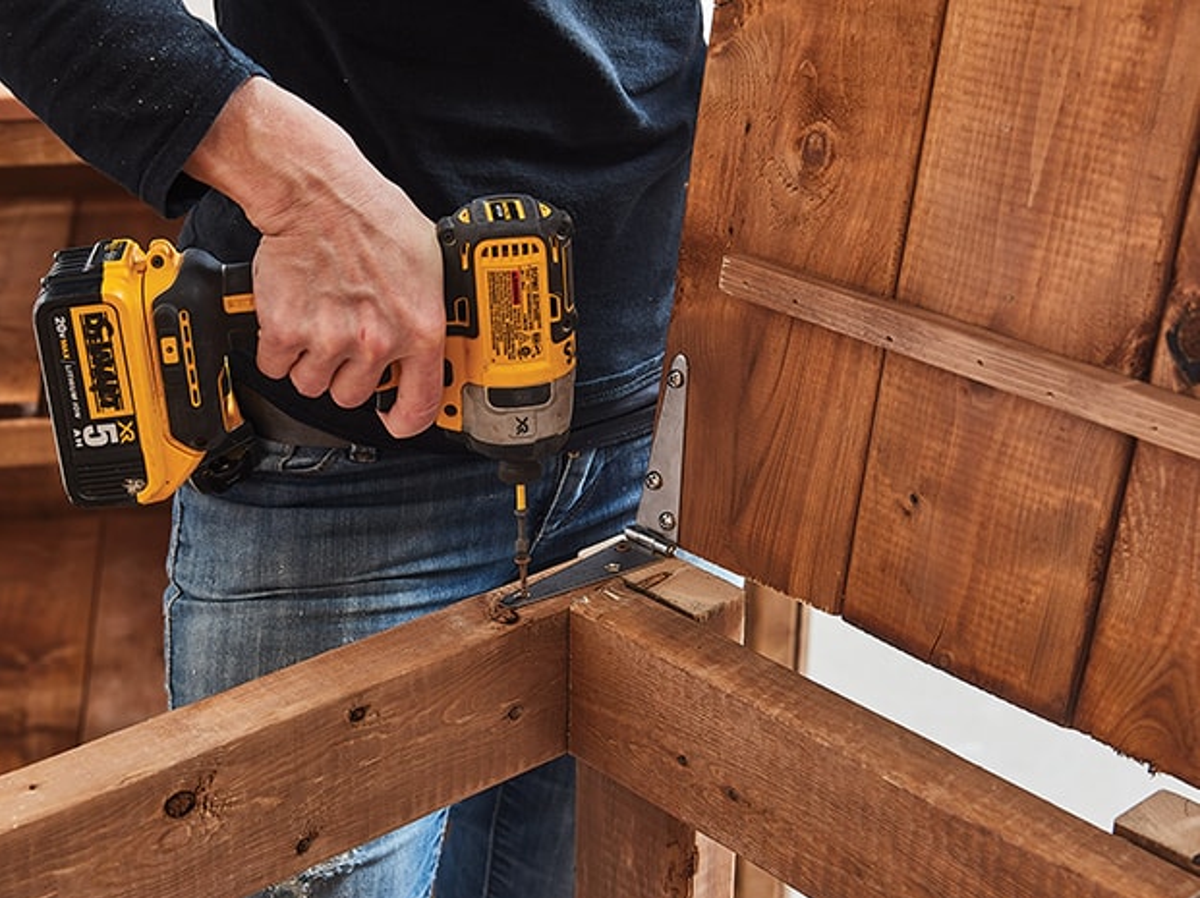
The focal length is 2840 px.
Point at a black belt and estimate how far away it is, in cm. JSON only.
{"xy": [368, 427], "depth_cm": 131.9}
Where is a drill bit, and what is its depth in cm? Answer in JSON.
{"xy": [522, 539], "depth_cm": 127.9}
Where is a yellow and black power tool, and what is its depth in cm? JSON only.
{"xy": [205, 308], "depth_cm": 125.4}
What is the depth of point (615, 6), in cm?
131.8
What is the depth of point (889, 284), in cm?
118.5
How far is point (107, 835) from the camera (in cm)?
116.2
